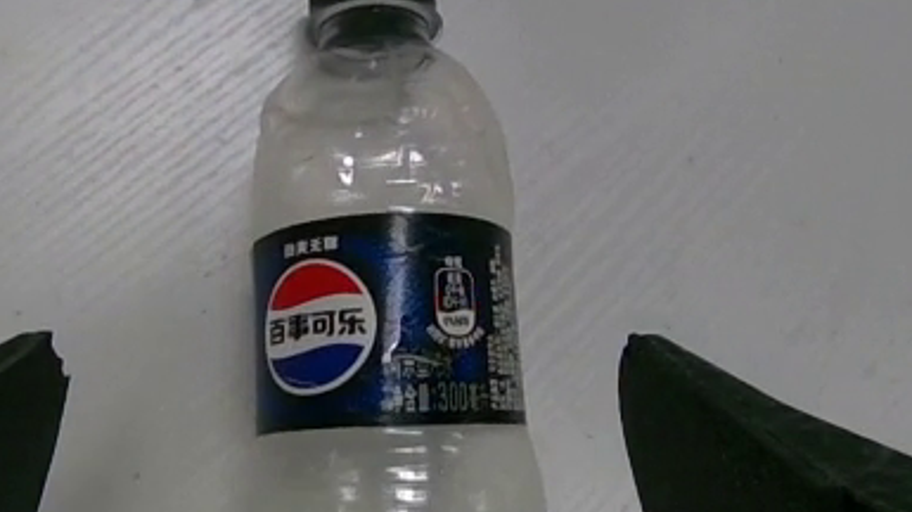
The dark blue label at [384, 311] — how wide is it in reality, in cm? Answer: about 5.1 cm
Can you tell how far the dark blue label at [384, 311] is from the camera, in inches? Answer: about 6.8 in
